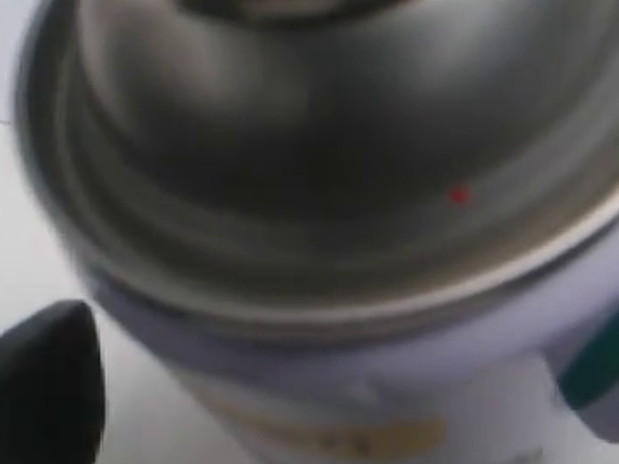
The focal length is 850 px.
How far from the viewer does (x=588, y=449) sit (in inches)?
3.82

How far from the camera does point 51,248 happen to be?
232 millimetres

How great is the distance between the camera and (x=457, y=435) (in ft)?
0.242

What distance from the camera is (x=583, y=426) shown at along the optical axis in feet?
0.292

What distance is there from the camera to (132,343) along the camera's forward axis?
21.3 centimetres

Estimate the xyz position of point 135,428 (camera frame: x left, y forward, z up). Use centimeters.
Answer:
(3.9, 20.1, -4.4)

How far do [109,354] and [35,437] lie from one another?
0.373 ft

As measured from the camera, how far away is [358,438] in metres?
0.073

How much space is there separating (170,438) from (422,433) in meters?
0.136

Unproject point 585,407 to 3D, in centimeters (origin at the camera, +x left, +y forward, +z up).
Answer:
(-2.7, 8.5, -1.7)

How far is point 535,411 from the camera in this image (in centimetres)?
7.6

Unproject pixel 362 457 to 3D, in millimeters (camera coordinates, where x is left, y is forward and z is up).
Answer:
(-5, 77, -20)

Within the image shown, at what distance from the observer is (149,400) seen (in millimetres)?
204

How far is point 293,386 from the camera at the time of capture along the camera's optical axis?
6.5cm

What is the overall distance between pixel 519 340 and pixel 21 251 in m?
0.194
